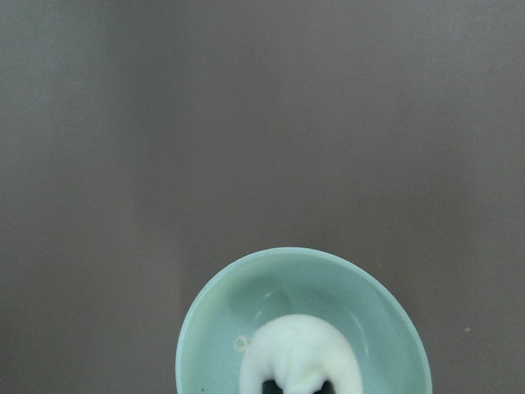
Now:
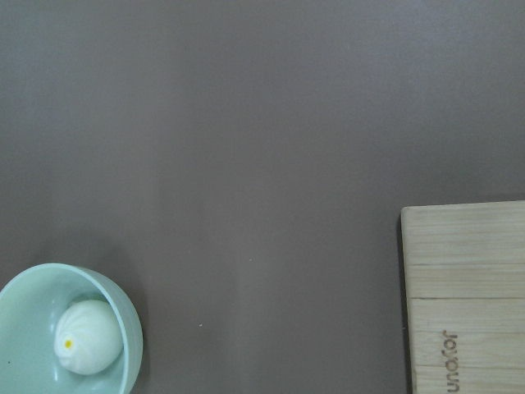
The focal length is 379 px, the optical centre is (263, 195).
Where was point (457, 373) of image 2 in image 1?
out of view
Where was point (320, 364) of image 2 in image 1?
out of view
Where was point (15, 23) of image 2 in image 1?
out of view
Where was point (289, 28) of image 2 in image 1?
out of view
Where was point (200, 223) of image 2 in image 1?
[454, 191]
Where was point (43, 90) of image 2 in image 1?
[196, 31]
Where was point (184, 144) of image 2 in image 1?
[419, 85]
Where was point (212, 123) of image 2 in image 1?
[459, 54]
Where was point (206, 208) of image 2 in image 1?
[461, 169]
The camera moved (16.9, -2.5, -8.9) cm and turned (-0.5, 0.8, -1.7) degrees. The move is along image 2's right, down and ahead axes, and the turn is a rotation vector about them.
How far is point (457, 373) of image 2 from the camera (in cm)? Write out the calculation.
Same point in image 1: out of view, so can't triangulate
Depth by eye ~ 25.2 cm
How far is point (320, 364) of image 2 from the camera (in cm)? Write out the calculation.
Same point in image 1: out of view, so can't triangulate
Depth by eye ~ 29.0 cm
